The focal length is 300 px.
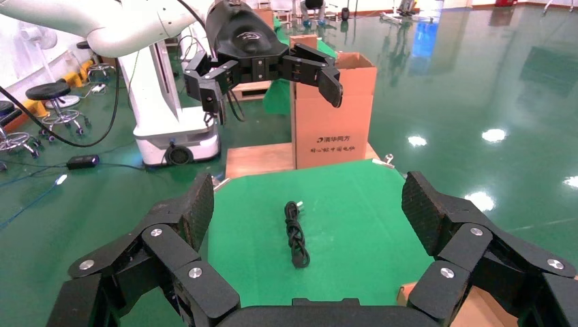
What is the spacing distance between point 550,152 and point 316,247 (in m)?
2.195

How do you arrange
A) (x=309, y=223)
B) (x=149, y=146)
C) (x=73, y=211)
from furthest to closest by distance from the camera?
(x=149, y=146), (x=73, y=211), (x=309, y=223)

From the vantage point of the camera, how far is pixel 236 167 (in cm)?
220.5

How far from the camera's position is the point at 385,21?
213.74 inches

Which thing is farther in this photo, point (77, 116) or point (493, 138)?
point (77, 116)

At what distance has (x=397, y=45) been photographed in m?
4.457

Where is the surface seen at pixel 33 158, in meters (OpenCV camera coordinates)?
(-2.174, -0.070, 2.488)

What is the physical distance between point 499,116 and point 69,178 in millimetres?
3471

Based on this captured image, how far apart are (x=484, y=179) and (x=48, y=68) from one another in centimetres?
473.5

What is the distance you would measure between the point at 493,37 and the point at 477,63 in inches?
59.01

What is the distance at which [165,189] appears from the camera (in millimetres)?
2037

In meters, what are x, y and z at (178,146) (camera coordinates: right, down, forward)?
(-0.838, -0.149, 2.221)

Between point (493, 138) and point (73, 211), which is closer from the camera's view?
point (73, 211)

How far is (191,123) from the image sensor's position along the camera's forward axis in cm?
224.7

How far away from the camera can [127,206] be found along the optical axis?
6.255 ft

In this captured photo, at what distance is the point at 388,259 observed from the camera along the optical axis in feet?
2.209

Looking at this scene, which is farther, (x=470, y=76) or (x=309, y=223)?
(x=470, y=76)

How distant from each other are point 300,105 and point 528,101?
248.6 centimetres

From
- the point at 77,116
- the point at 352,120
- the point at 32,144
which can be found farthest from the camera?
the point at 77,116

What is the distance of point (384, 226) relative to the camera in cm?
75.8

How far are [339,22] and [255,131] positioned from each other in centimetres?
385.9

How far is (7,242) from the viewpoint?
1682 millimetres

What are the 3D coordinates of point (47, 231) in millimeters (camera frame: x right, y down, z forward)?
(-1433, 385, 1732)
